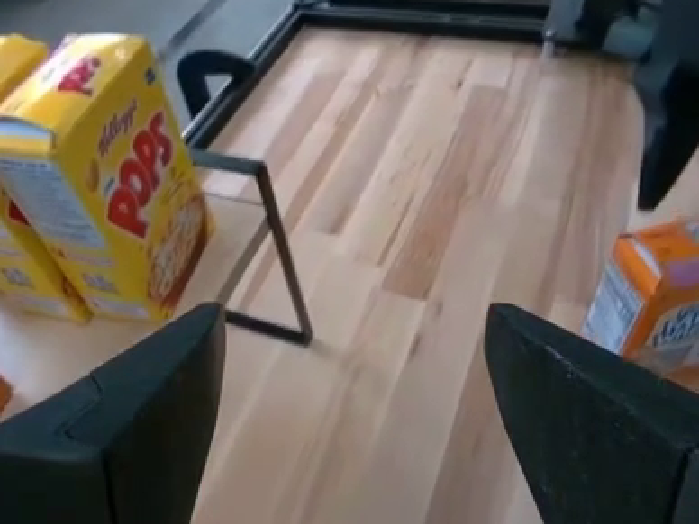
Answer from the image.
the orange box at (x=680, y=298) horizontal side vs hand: right
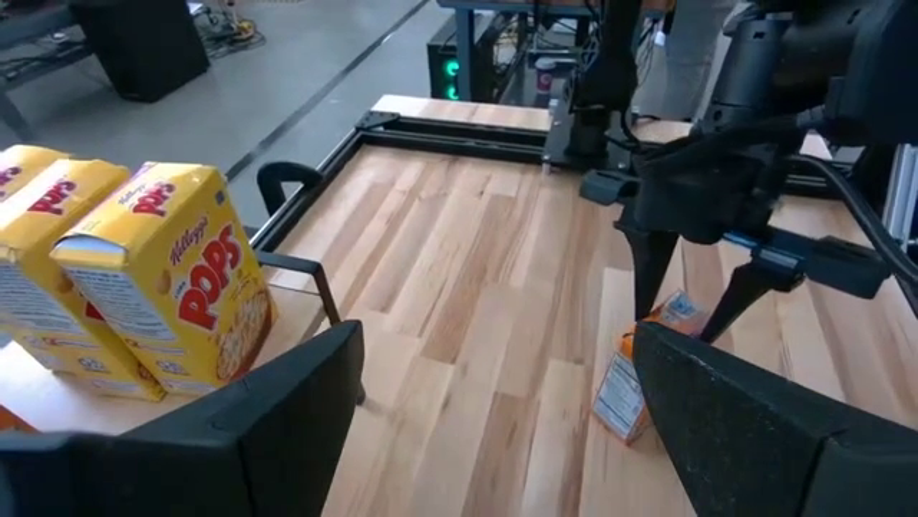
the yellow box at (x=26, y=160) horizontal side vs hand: left
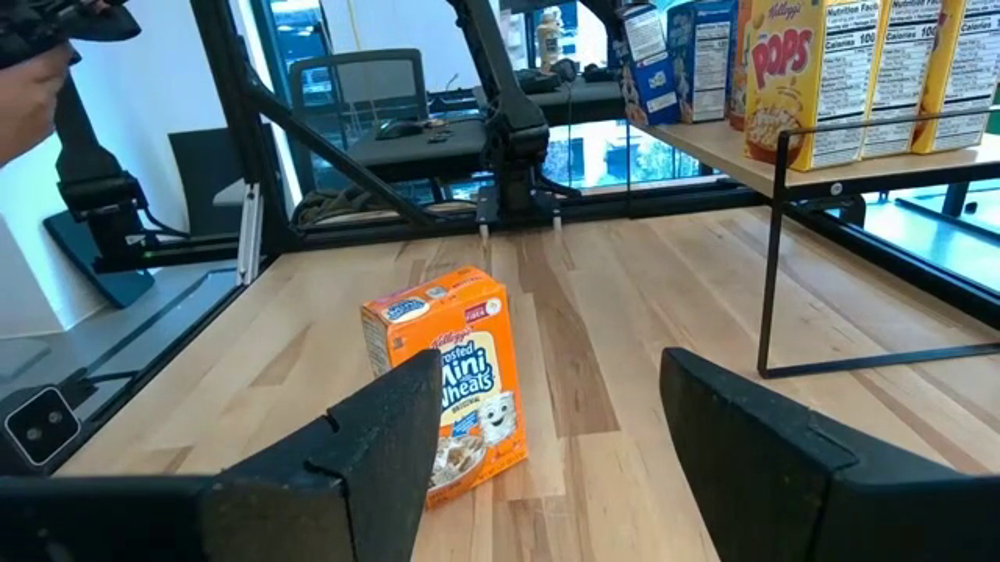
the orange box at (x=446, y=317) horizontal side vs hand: left
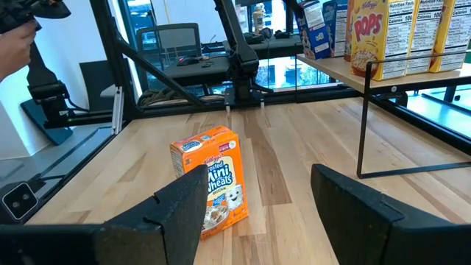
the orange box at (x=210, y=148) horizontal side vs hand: left
